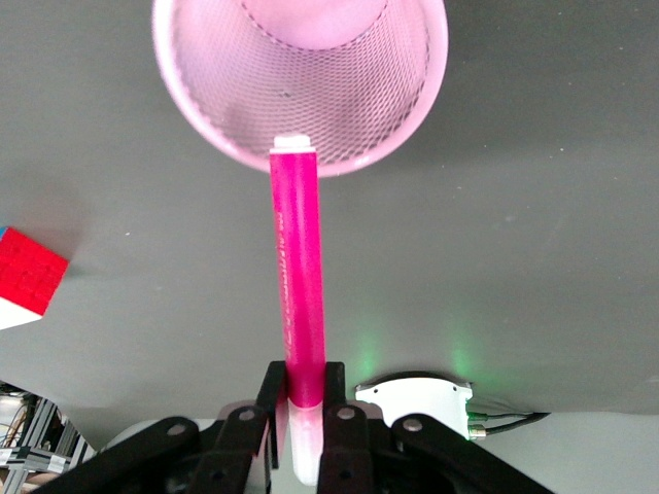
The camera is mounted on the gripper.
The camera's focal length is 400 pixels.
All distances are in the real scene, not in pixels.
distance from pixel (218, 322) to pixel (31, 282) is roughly 19.1 cm
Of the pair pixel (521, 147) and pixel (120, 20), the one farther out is pixel (521, 147).
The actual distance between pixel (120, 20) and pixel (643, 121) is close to 31.0 cm.
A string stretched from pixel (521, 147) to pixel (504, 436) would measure 71.4 cm.
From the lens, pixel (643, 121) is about 24.9 cm away.
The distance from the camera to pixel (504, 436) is 78.7 cm.
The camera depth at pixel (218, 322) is 47.4 cm.
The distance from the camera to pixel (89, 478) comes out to 9.1 cm.
